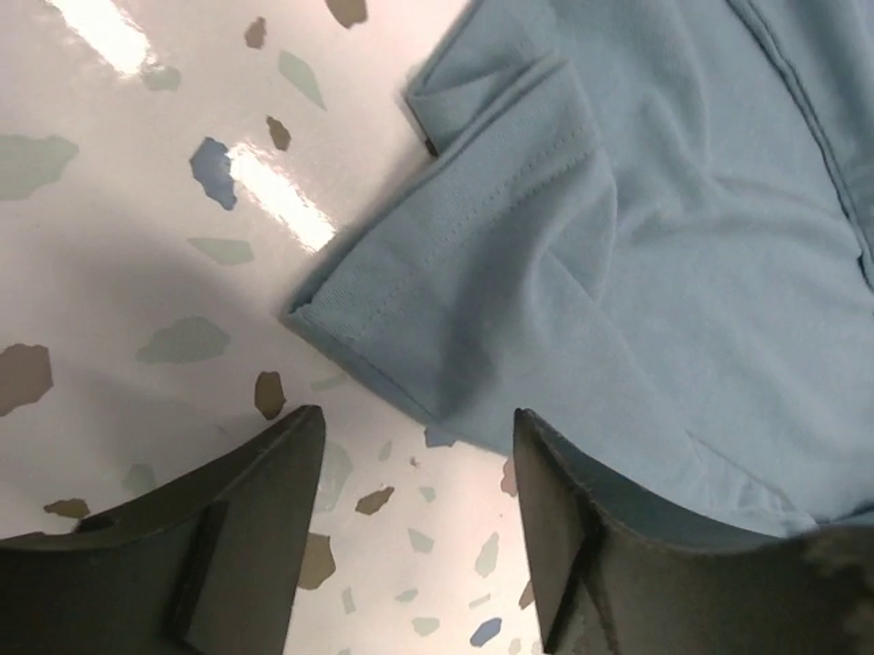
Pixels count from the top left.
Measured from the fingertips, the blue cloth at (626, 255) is 0.108 m away.
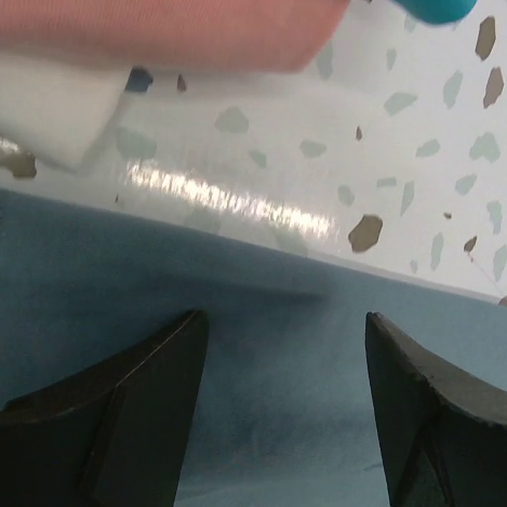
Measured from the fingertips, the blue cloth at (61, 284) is 0.072 m away.
